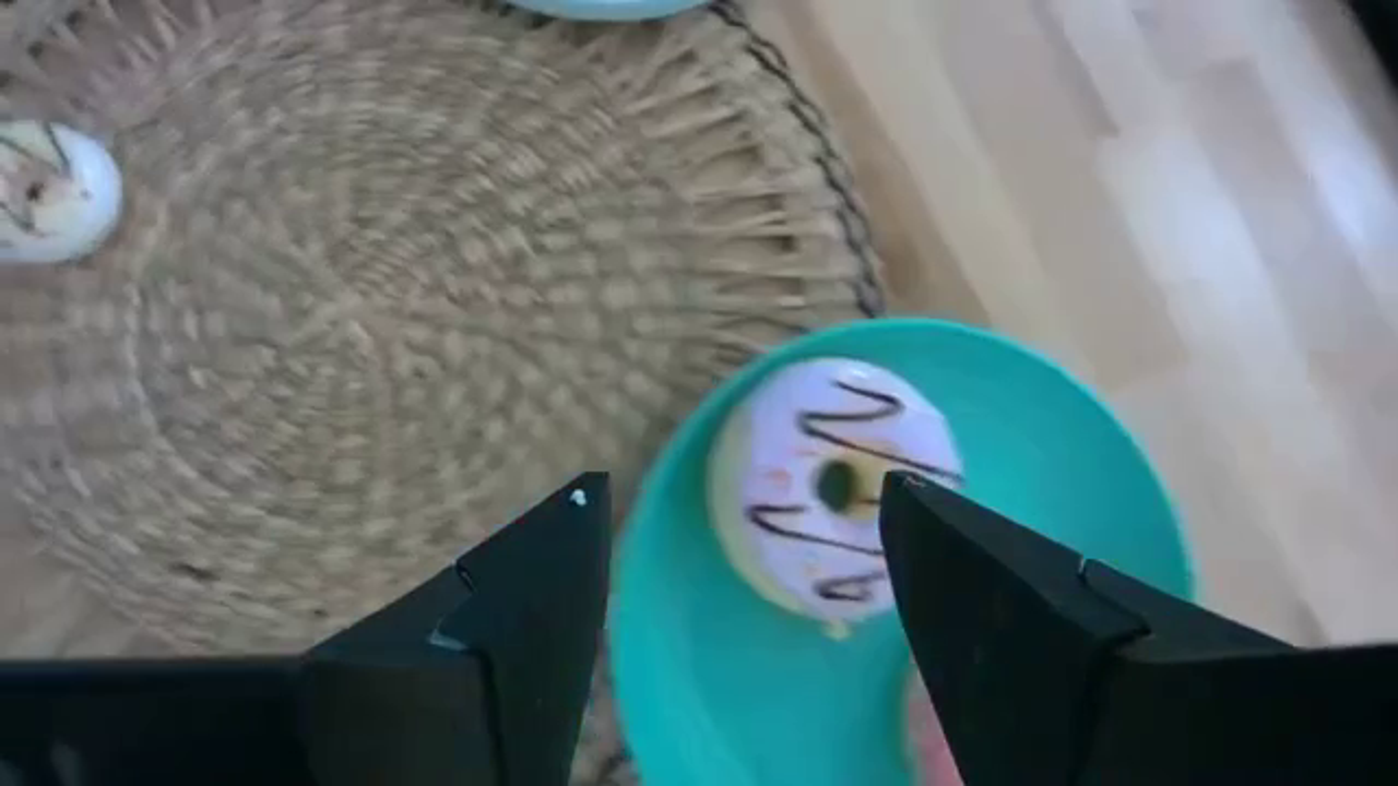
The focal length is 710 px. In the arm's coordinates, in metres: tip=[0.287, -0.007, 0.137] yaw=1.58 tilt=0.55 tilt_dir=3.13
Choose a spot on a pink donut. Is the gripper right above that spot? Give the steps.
Pink donut: pixel (837, 494)
Where the gripper would land: (724, 518)
Error right in the picture ≈ 0.034 m
Error up in the picture ≈ 0.008 m
Picture right, in the arm's axes = (cos(yaw), sin(yaw)) = (cos(1.58), sin(1.58)) = (-0.009, 1.000)
Picture up, in the arm's axes = (-sin(yaw), cos(yaw)) = (-1.000, -0.009)
Move = error right * picture right + error up * picture up = 0.034 * (-0.009, 1.000) + 0.008 * (-1.000, -0.009) = (-0.008, 0.034) m
Target = tip + move = (0.287, -0.007) + (-0.008, 0.034) = (0.279, 0.027) m
Length of the move = sqrt((-0.008)^2 + 0.034^2) = 0.035 m
Lined up (within 0.02 m)? 0.035 >= 0.02, so no
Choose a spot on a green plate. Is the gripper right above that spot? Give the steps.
Green plate: pixel (1071, 448)
Where the gripper would land: (724, 518)
Error right in the picture ≈ 0.122 m
Error up in the picture ≈ 0.025 m
Picture right, in the arm's axes = (cos(yaw), sin(yaw)) = (cos(1.58), sin(1.58)) = (-0.009, 1.000)
Picture up, in the arm's axes = (-sin(yaw), cos(yaw)) = (-1.000, -0.009)
Move = error right * picture right + error up * picture up = 0.122 * (-0.009, 1.000) + 0.025 * (-1.000, -0.009) = (-0.026, 0.122) m
Target = tip + move = (0.287, -0.007) + (-0.026, 0.122) = (0.261, 0.115) m
Length of the move = sqrt((-0.026)^2 + 0.122^2) = 0.125 m
Lined up (within 0.02 m)? 0.125 >= 0.02, so no
